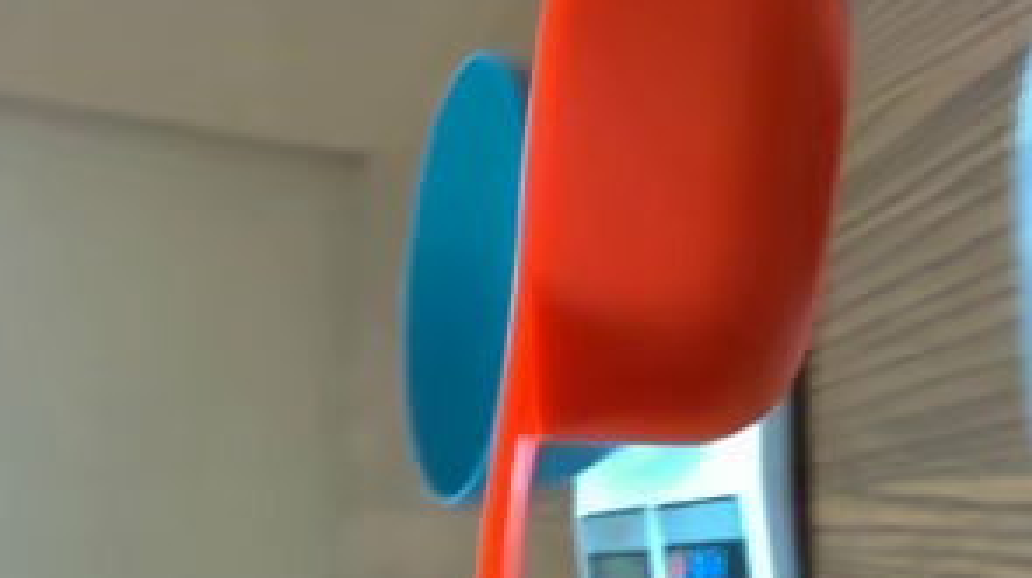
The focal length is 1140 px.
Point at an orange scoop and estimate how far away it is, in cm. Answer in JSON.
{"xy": [683, 127], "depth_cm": 10.1}
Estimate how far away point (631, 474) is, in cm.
45.8
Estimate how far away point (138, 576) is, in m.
1.12
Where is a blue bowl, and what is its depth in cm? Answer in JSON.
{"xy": [456, 281], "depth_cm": 50.4}
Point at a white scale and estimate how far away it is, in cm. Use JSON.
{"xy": [683, 509], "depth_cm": 41.8}
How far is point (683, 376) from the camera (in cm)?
10.5
